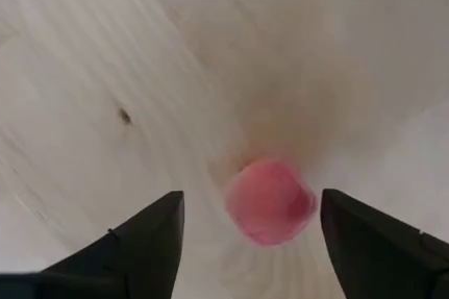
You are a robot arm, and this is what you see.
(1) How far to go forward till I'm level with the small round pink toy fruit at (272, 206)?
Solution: 0.6 cm.
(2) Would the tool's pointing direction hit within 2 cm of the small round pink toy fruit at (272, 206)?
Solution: Yes.
